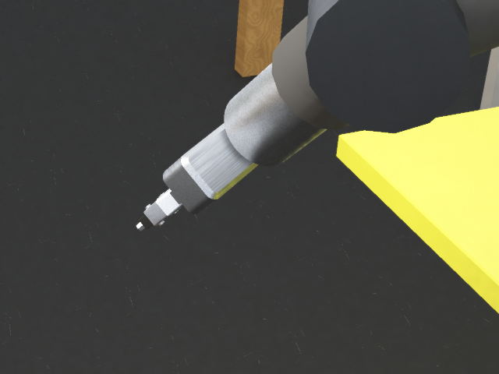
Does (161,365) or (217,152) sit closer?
(217,152)

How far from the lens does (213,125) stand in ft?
8.405

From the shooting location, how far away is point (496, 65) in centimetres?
261.6

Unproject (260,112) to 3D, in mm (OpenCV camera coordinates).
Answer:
(7, -46, 740)

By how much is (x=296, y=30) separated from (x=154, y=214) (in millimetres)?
179

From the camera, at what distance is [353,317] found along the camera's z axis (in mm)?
2013

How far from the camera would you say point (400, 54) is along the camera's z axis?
63.4 centimetres

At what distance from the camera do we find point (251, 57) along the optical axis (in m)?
2.751

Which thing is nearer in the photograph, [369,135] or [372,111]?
[372,111]

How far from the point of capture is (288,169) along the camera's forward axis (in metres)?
2.424

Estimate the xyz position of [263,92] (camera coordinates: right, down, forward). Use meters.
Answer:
(0.008, -0.059, 0.735)

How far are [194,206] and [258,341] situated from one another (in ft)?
3.928

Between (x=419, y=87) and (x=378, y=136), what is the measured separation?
661 millimetres

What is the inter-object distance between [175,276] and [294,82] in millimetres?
1406

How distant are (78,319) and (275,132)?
1.277m

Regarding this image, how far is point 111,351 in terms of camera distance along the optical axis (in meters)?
1.893

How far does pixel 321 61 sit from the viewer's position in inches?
25.17

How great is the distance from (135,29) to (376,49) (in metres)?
2.382

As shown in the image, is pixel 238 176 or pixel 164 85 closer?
pixel 238 176

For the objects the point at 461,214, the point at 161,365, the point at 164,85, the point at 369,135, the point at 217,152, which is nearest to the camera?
the point at 217,152

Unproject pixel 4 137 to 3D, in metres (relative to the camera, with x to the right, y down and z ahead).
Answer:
(-0.508, -0.102, 2.455)

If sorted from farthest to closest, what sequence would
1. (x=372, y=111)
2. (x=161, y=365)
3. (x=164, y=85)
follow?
(x=164, y=85) > (x=161, y=365) > (x=372, y=111)

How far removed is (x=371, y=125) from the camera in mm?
657
